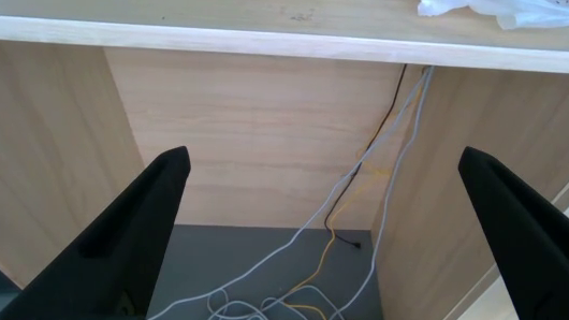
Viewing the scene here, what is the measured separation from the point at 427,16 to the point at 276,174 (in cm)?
82.4

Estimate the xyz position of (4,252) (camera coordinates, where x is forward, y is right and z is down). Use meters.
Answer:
(0.598, -0.462, 0.154)

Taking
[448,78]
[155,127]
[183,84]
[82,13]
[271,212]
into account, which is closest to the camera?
[82,13]

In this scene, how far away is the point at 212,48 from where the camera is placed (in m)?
0.280

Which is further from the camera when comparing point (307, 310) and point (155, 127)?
point (307, 310)

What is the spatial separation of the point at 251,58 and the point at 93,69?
1.140 feet

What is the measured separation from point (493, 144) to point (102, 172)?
32.78 inches

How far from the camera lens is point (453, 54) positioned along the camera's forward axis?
10.87 inches

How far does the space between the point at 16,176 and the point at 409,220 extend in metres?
0.847

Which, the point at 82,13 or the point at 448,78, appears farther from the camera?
the point at 448,78

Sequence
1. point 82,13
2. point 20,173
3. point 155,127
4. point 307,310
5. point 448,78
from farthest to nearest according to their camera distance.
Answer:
point 307,310, point 155,127, point 448,78, point 20,173, point 82,13

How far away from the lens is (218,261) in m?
1.184

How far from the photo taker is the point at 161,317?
3.524 ft

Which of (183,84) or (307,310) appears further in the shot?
(307,310)

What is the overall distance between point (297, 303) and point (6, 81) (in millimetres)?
918

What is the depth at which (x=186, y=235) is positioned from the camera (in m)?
1.244

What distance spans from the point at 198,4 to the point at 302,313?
3.273 ft

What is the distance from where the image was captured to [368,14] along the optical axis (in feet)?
1.011

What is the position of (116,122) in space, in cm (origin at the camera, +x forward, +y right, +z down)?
(91.0, -42.1, -9.1)

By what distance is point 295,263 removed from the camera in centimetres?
118.0

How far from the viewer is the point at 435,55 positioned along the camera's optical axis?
0.278m

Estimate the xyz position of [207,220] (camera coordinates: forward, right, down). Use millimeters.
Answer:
(1280, -275, 222)

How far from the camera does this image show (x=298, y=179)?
1115 mm
